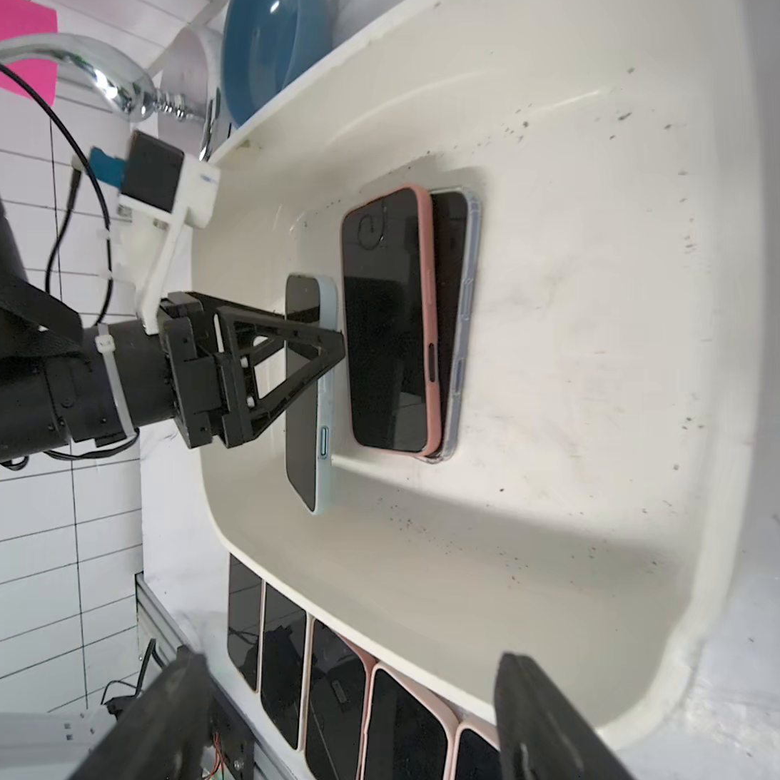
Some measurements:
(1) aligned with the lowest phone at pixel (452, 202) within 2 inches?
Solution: no
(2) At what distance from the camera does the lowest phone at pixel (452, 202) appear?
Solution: around 10.7 inches
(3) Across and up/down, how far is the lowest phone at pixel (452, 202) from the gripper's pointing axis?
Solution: 2.1 inches to the right / 2.5 inches up
